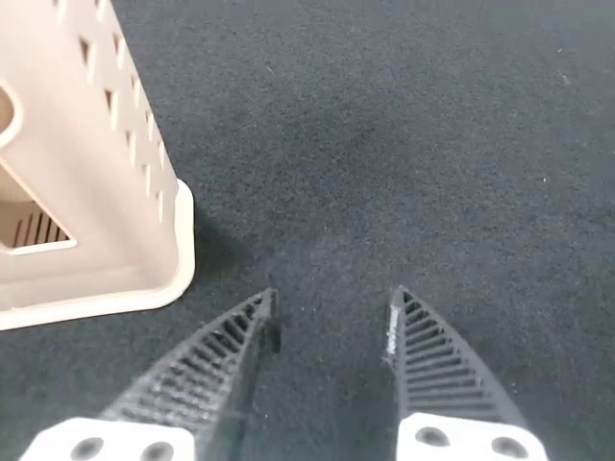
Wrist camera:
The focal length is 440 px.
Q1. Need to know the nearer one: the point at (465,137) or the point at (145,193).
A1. point at (145,193)

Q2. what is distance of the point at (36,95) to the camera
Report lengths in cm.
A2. 9.3

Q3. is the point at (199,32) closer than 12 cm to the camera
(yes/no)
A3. no

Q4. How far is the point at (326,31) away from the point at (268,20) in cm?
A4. 3.7

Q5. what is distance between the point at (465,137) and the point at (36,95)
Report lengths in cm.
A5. 19.1

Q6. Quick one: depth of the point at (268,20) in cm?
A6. 27.2

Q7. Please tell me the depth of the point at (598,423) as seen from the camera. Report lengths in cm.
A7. 15.6

